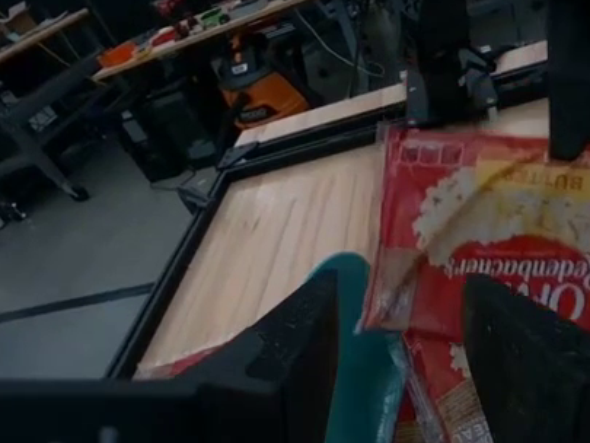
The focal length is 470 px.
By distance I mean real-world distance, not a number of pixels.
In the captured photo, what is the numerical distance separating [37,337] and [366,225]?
7.898ft

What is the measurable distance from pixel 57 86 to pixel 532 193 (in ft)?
13.694

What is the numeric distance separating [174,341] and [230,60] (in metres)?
2.732

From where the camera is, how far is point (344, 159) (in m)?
0.682

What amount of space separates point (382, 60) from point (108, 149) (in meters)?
2.571

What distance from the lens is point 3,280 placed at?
3192 mm

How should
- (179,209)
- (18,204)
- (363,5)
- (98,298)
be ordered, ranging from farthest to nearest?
(18,204), (363,5), (179,209), (98,298)

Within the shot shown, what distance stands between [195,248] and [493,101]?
444 mm

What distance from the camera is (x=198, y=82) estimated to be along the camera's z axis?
3.147 m

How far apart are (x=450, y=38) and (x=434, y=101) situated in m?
0.086

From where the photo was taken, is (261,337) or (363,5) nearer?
(261,337)

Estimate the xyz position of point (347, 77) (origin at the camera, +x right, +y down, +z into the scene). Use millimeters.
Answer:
(372, -1005, 3267)

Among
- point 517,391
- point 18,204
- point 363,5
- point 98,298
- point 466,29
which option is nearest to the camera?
point 517,391

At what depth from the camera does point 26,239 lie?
11.708ft

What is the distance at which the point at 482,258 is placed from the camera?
20.4cm

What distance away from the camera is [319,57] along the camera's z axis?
3461 mm

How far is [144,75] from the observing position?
332.3cm

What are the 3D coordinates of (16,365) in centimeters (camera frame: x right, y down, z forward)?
(-126.0, 65.7, 236.9)

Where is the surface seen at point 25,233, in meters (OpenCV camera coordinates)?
(-1.910, 0.086, 3.685)

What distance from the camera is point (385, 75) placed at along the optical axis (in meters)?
3.121

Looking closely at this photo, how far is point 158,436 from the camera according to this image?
37mm

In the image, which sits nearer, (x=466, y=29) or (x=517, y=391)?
(x=517, y=391)

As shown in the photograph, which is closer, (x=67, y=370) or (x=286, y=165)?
(x=286, y=165)
